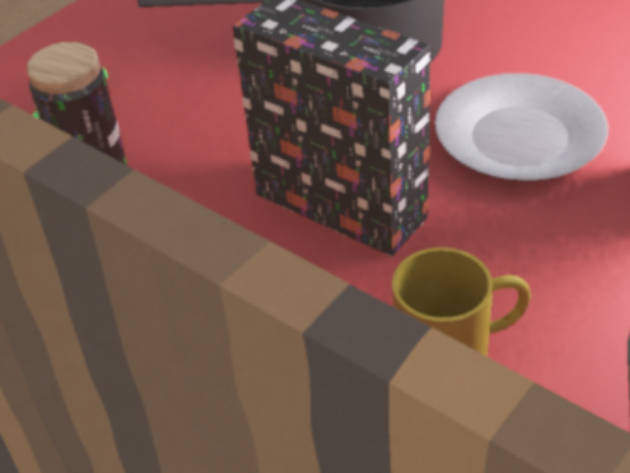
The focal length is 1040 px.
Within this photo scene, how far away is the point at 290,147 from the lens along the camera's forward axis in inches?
36.75

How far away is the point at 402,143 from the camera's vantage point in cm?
86.6

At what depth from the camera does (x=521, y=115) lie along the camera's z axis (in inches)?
42.09

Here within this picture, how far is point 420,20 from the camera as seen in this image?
109.5 centimetres

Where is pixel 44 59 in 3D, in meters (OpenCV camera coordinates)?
(-0.248, -0.162, 0.954)

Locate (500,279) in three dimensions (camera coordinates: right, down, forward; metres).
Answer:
(0.145, 0.034, 0.808)

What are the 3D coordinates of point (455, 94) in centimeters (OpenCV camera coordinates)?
(14.6, -14.8, 107.6)

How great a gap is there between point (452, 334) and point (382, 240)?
0.577 feet

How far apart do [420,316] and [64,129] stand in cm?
39.7

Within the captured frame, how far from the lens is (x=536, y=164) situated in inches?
39.90

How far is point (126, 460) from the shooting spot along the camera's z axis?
41.1 centimetres

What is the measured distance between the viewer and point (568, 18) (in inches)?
47.16

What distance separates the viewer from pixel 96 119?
968mm

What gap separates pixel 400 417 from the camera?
0.824ft
